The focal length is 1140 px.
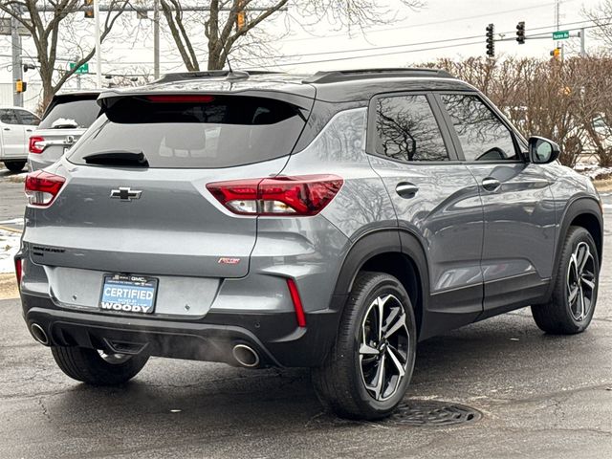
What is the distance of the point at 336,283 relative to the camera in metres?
5.34

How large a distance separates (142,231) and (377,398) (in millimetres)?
1430

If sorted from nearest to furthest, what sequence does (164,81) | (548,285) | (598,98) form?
(164,81) < (548,285) < (598,98)

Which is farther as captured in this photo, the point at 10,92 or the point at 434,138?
the point at 10,92

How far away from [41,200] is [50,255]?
13.0 inches

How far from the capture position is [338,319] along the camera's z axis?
17.7 feet

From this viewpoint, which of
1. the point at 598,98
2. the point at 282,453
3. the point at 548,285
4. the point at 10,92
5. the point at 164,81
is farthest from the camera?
the point at 10,92

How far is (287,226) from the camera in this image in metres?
5.20

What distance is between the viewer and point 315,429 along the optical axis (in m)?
5.57

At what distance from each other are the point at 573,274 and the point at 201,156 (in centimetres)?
343

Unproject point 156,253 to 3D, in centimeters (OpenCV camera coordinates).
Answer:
(-70, 11, 532)

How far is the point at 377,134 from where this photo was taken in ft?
19.5

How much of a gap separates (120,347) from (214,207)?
91 cm

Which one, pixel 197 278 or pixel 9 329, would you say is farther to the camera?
pixel 9 329

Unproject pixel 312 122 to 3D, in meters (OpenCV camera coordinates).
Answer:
(0.03, -0.52, 5.55)

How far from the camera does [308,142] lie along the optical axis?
5.48 meters

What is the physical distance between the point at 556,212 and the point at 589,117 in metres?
17.3

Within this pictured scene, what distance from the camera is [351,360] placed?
546 cm

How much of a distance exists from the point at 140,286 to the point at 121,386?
1420mm

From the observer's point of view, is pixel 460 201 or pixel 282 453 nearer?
pixel 282 453

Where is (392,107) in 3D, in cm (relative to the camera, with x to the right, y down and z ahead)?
(47, -66, 618)

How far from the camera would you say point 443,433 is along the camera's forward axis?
5484 mm

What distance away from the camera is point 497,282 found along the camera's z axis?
22.2ft
